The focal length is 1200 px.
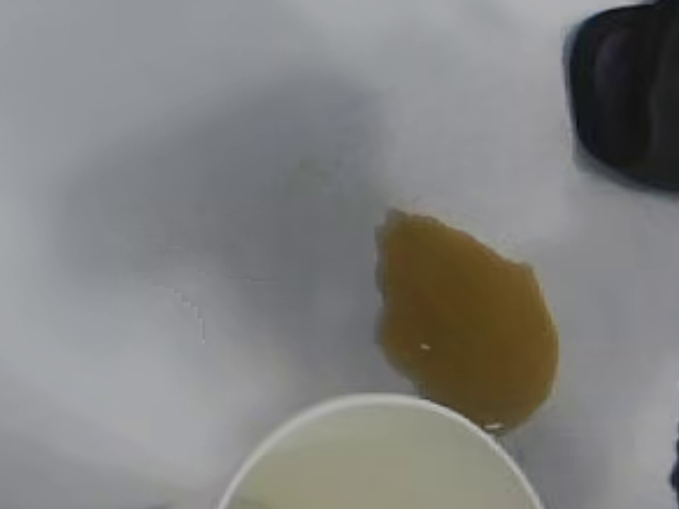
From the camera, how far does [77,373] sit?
270 mm

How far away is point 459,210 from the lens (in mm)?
337

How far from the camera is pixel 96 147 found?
0.950 feet

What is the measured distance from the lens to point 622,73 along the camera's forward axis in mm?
369

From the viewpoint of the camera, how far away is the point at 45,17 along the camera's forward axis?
0.966 feet

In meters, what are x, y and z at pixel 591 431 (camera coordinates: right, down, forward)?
(0.067, 0.047, 0.334)

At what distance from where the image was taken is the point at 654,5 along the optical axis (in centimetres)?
38.4

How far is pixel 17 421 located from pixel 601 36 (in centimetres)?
21.6

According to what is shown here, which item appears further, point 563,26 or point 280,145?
point 563,26

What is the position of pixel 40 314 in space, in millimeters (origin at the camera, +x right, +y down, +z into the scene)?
(-67, 14, 270)

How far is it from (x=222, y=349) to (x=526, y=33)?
5.89 inches

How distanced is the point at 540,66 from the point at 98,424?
18.0 cm

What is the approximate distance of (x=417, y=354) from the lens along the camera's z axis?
313mm

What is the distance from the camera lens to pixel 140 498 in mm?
269

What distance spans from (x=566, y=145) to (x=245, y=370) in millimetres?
131

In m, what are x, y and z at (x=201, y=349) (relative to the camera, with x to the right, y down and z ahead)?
(-0.033, 0.022, 0.286)

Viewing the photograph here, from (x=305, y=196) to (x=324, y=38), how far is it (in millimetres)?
50

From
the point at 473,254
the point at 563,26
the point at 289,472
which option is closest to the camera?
the point at 289,472

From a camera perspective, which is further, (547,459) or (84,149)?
(547,459)

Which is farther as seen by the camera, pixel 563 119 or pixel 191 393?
pixel 563 119

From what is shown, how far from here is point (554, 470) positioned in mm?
324

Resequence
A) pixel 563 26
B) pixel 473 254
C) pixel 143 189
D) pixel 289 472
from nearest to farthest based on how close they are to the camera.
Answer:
pixel 289 472 < pixel 143 189 < pixel 473 254 < pixel 563 26

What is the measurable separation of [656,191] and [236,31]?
140 mm
